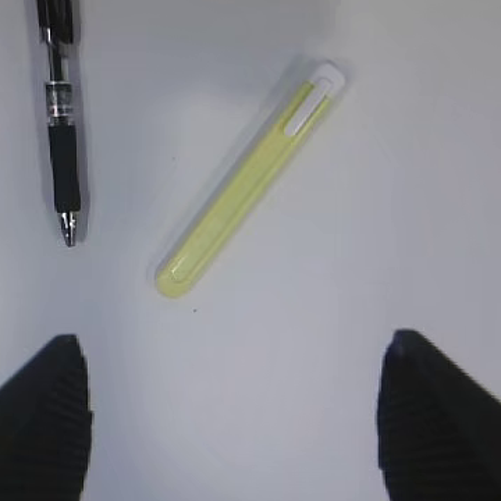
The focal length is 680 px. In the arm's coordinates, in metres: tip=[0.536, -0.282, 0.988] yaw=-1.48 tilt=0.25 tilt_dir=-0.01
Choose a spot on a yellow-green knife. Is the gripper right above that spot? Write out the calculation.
Yellow-green knife: pixel (249, 180)
Where the gripper would land: (212, 189)
Error right in the picture ≈ 0.017 m
Error up in the picture ≈ 0.006 m
Picture right, in the arm's axes = (cos(yaw), sin(yaw)) = (cos(-1.48), sin(-1.48)) = (0.091, -0.996)
Picture up, in the arm's axes = (-sin(yaw), cos(yaw)) = (0.996, 0.091)
Move = error right × picture right + error up × picture up = 0.017 × (0.091, -0.996) + 0.006 × (0.996, 0.091) = (0.008, -0.016) m
Goal = tip + move = (0.536, -0.282) + (0.008, -0.016) = (0.544, -0.298) m
Distance to move = √(0.008² + (-0.016)²) = 0.018 m
Lined up (within 0.02 m)? 0.018 < 0.02, so yes
